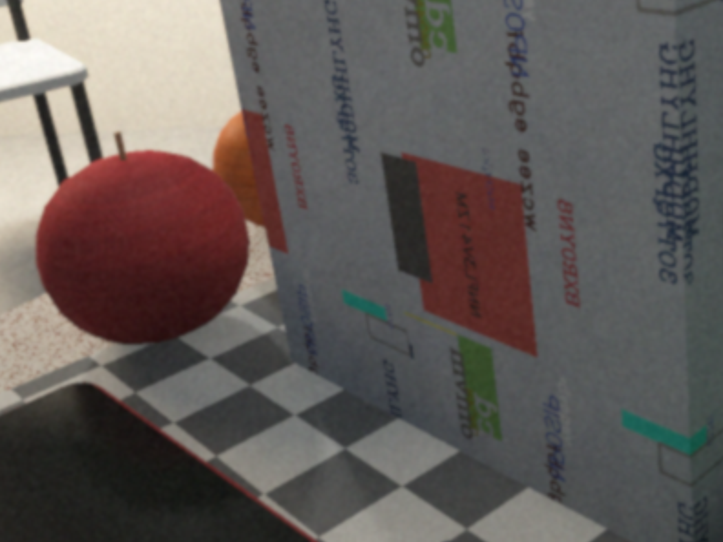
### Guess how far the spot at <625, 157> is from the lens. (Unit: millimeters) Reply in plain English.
Roughly 222 mm.

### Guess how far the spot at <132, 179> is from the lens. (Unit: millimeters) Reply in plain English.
Roughly 383 mm.

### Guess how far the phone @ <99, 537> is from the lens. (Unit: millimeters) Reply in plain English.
Roughly 300 mm.

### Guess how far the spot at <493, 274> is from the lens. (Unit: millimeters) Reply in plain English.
Roughly 274 mm.

